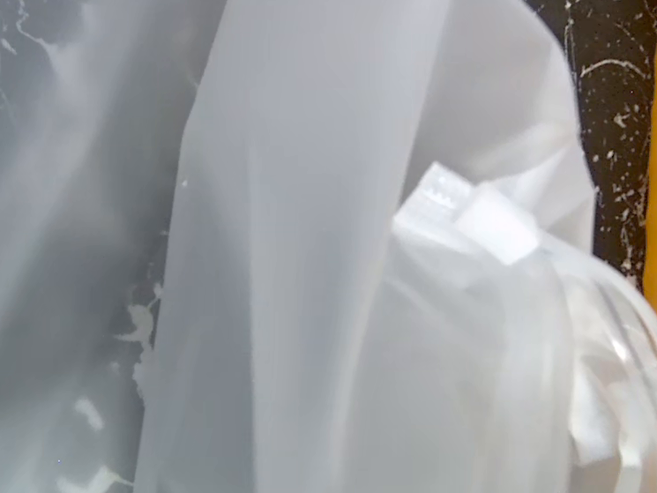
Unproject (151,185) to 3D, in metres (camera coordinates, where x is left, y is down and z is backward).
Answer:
(0.057, -0.018, -0.191)

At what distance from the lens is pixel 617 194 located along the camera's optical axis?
24.5cm

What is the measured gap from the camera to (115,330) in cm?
18.3

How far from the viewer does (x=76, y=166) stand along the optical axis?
0.608 ft

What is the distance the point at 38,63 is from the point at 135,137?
3.5cm

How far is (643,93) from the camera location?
256 millimetres

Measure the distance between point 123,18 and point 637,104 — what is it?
0.681ft

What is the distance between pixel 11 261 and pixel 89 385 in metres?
0.04

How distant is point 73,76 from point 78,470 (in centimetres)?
11.3

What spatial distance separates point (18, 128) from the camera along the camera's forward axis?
0.18 meters

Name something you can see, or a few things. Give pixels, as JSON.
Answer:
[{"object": "frosted zip-top bag", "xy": [377, 393]}]

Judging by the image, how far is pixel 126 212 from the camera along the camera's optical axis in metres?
0.19

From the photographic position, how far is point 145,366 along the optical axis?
184 millimetres

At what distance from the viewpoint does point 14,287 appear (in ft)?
0.58

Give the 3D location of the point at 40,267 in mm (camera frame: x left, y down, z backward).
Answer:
(87, 6, -179)
